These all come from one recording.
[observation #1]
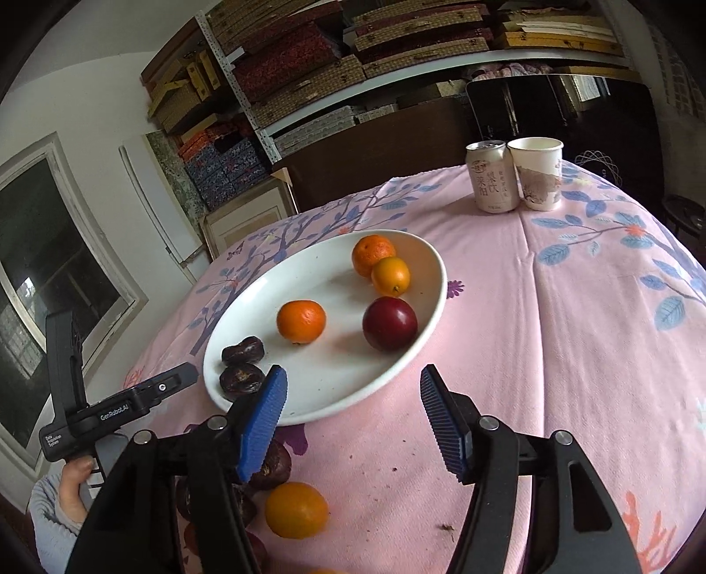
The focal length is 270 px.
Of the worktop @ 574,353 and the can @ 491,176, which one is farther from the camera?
The can.
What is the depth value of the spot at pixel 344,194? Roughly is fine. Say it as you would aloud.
Forty-five inches.
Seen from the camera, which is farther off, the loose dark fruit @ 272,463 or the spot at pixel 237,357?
The spot at pixel 237,357.
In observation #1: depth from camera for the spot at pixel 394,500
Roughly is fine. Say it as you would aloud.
Five inches.
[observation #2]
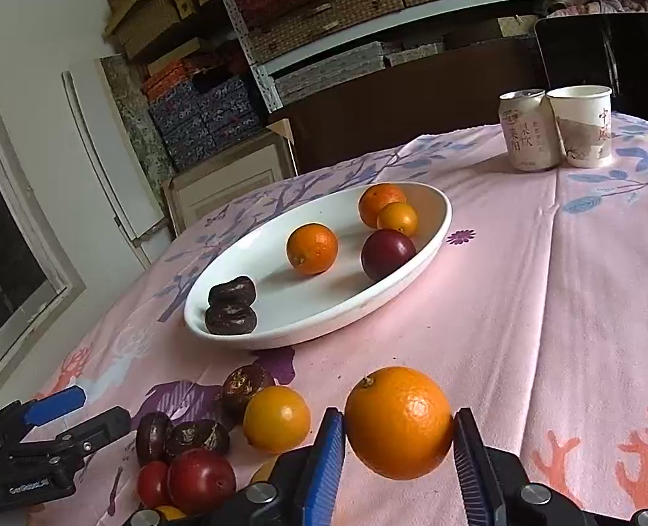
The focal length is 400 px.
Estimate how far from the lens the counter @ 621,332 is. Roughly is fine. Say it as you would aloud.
Six inches.
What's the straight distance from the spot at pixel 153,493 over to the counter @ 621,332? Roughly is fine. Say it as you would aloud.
Eleven inches.
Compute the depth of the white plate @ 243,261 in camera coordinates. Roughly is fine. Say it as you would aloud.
Seventeen inches.
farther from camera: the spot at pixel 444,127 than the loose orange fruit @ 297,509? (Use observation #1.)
Yes.
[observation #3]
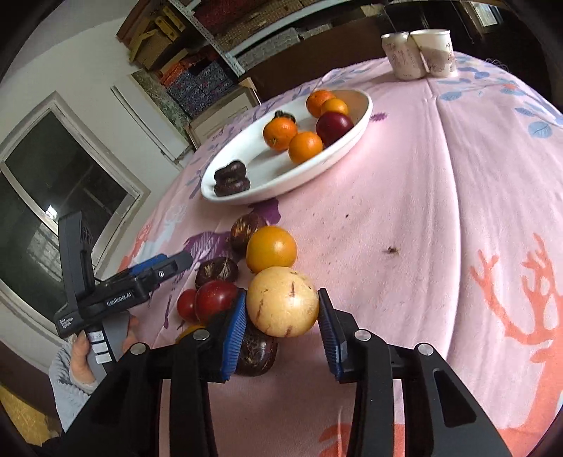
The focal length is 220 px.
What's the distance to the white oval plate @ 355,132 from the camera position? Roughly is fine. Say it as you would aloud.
Seven inches.
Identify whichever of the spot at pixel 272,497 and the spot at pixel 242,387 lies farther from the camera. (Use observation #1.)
The spot at pixel 242,387.
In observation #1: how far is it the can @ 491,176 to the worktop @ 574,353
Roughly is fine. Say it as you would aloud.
Nine inches.
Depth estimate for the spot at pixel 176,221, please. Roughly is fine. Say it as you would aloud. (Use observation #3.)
Fifteen inches.
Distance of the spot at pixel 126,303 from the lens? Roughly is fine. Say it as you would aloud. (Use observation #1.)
Forty-one inches.
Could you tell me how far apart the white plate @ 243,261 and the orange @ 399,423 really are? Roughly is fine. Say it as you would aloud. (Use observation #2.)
Fourteen inches.
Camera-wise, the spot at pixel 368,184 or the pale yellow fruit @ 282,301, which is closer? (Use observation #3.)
The pale yellow fruit @ 282,301.
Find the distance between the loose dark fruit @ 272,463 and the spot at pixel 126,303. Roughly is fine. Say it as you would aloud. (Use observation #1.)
Fifty-six inches.
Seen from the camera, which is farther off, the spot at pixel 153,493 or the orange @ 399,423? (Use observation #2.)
The spot at pixel 153,493.
